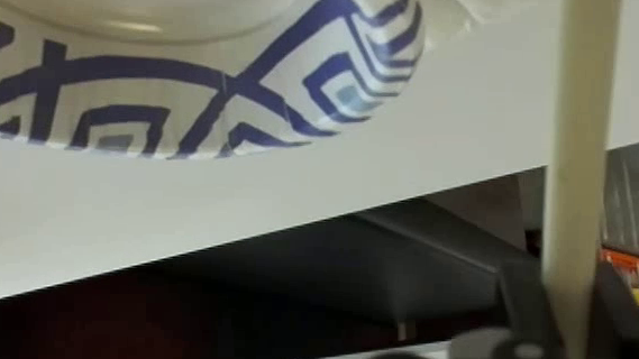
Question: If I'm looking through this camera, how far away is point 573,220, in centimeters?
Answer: 14.4 cm.

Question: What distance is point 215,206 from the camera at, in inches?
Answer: 17.5 in.

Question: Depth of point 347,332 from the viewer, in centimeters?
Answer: 215.5 cm.

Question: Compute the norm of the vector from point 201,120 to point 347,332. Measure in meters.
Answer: 1.939 m.

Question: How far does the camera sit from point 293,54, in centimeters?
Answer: 24.8 cm.

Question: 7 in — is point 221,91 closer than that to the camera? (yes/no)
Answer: No.

